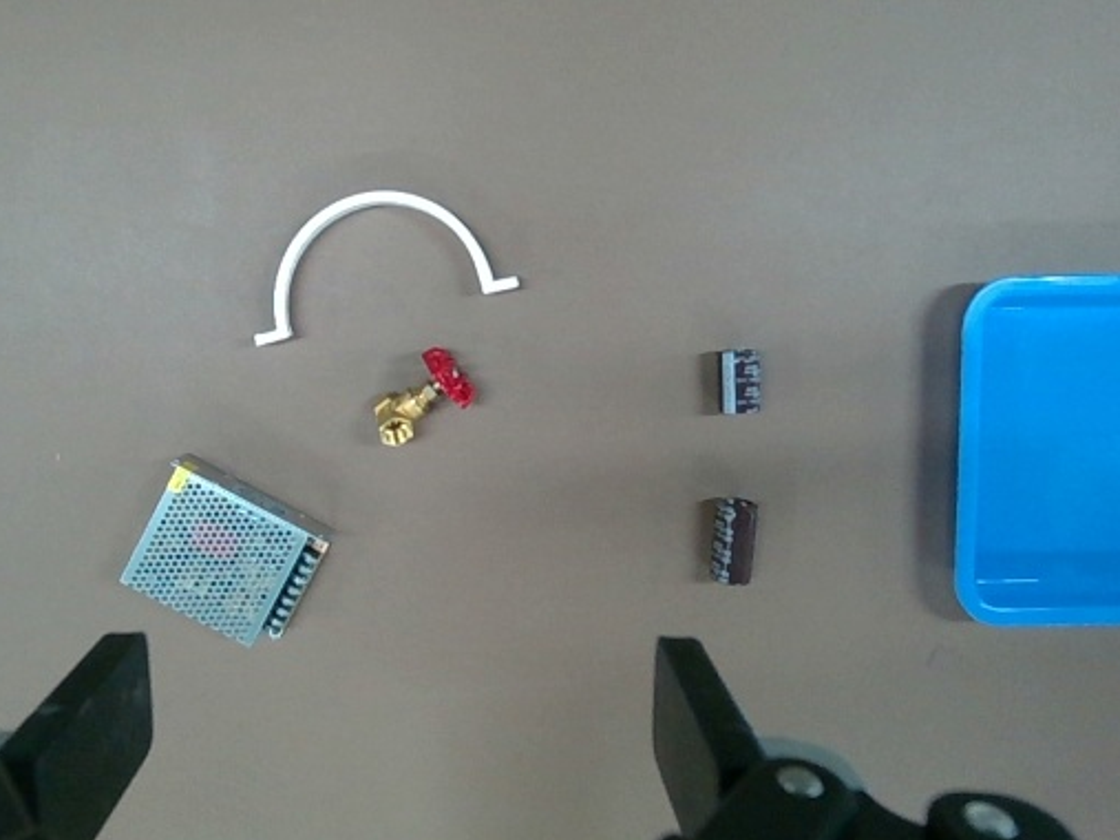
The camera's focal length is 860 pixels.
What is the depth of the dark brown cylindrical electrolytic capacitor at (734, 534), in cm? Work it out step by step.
Real span ~ 6.6 cm
Endpoints: (729, 584), (738, 498)
Span in the image = sqrt((738 - 729)**2 + (584 - 498)**2) = 86 px
Distance from the camera = focal length * real span / span in the image = 860 * 6.6 / 86 = 66.0 cm
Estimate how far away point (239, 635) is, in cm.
64.5
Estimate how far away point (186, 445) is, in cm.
66.1
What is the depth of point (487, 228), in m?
0.651
